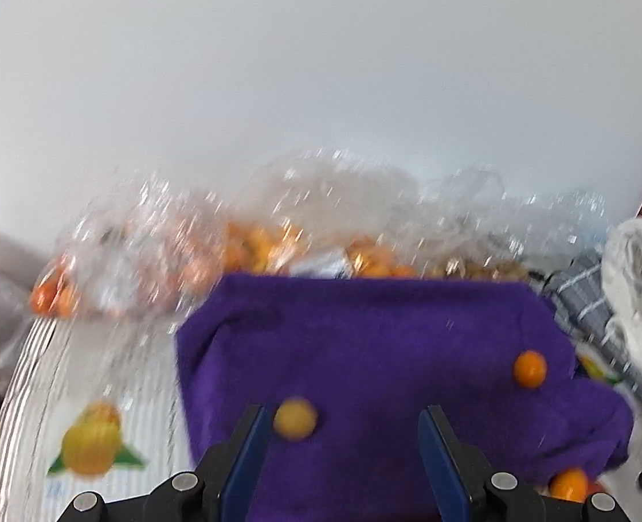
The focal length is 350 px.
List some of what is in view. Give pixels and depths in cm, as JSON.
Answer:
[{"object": "yellow fruit", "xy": [296, 419], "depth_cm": 21.1}]

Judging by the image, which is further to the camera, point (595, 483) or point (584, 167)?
point (584, 167)

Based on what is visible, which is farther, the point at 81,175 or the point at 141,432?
the point at 81,175

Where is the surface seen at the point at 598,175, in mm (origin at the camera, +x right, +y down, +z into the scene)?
(434, -162, 427)

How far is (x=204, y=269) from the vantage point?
306 mm

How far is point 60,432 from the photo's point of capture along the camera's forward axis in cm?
19.5

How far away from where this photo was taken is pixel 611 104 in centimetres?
35.5

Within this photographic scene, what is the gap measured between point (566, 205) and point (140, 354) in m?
0.496

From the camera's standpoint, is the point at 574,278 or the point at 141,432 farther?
the point at 574,278

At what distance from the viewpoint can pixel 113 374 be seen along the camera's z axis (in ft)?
0.807

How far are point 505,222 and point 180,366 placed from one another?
1.125 feet

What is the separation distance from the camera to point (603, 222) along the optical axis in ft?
1.146

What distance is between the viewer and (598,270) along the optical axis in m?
0.375

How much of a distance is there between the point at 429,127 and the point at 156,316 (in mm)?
346

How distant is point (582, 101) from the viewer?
35.5cm

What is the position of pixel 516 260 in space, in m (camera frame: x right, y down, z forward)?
(0.249, -0.009, 0.403)

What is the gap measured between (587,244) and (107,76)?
2.089ft

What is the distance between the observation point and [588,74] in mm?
330
